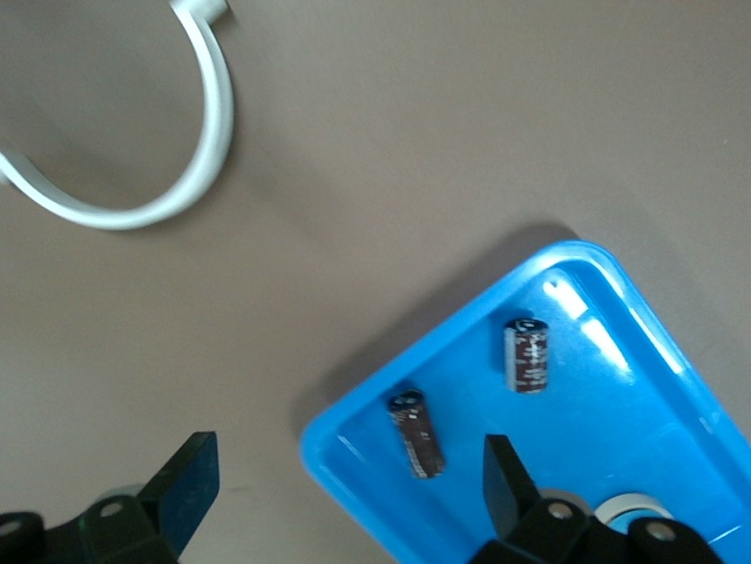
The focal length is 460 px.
> Along the approach vector, what's the offset from the TCP to the capacitor near (x=407, y=410)? Answer in a sentence.
That'd be 157mm.
> Along the approach vector, what's the offset from the TCP to the blue tray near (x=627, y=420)? Answer in a sentence.
That'd be 182mm.
> What's the left-right separation from the fingertips to the capacitor near (x=407, y=410)? Tell me briefly.
Roughly 30mm right.
> You're trying to reach the blue tray. Move left or right? Answer in a sentence.
That's right.
